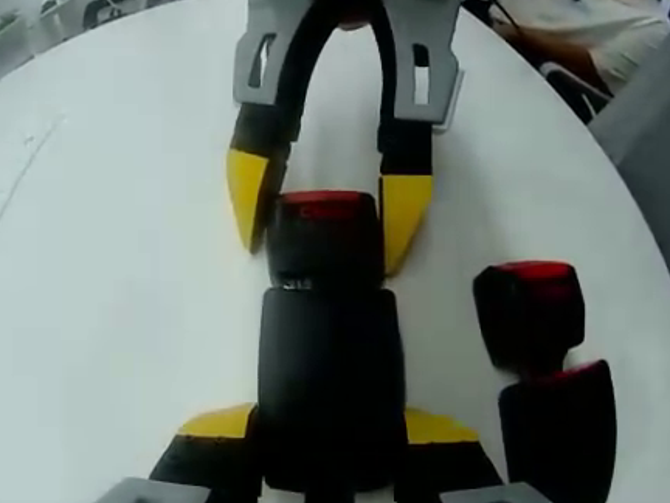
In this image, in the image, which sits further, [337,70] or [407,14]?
[337,70]

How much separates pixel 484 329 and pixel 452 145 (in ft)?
0.441

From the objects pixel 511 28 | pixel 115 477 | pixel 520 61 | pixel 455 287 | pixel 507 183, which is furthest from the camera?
pixel 511 28

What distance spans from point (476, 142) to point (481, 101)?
69 mm

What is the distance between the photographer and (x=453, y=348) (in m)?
0.139

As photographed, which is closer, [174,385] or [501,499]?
[501,499]

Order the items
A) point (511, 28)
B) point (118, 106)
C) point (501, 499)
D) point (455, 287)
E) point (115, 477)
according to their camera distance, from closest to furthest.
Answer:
point (501, 499)
point (115, 477)
point (455, 287)
point (118, 106)
point (511, 28)

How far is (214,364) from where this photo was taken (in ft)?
0.427

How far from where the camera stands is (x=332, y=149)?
0.203 meters

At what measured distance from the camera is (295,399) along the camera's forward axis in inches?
3.70

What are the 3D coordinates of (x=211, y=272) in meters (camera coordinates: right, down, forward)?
(-0.060, 0.010, 0.154)

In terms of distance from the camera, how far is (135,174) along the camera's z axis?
18.9 cm

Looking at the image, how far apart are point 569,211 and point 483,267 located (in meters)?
0.101

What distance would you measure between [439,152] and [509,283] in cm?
11.5

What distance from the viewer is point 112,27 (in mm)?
435

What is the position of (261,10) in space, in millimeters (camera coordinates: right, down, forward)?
(-33, -114, 122)

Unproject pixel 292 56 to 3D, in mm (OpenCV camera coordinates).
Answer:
(-19, -90, 132)

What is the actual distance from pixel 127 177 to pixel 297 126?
126mm

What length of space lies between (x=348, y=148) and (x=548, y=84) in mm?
306

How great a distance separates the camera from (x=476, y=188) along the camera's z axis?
19.3 cm

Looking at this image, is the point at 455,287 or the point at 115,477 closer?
the point at 115,477

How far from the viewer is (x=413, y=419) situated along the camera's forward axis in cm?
9.5

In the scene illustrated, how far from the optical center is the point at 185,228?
16.6 cm
